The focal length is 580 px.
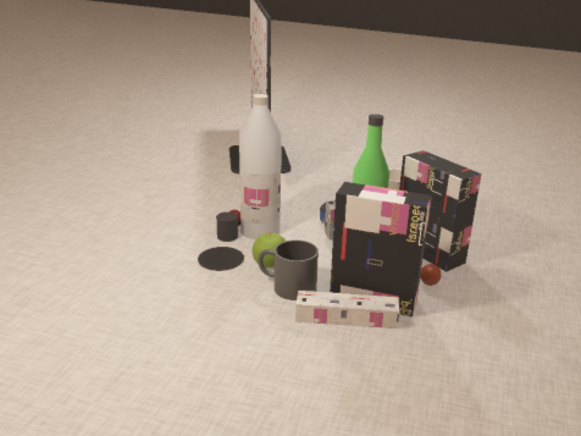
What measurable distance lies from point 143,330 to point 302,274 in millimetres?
286

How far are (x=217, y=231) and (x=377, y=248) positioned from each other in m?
0.418

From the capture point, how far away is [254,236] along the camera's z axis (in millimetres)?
1298

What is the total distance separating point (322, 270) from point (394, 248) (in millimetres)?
228

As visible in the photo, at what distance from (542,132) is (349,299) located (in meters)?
1.442

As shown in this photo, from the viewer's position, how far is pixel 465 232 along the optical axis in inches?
46.23

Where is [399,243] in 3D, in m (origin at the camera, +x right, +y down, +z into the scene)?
(0.189, 0.045, 0.991)

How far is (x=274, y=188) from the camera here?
125.9 cm

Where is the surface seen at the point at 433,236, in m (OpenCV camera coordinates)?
(0.300, 0.039, 1.193)

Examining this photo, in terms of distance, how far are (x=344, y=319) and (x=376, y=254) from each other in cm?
12.6

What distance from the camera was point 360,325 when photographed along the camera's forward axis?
1.019 metres

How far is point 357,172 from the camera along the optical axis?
3.844ft

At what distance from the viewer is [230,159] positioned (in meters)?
1.725

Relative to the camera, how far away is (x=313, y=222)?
1.382 meters

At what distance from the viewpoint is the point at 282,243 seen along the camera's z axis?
3.657 feet

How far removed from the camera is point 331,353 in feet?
3.130

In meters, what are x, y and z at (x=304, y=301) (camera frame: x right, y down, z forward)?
(0.026, 0.146, 1.023)

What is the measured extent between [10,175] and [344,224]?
3.315ft
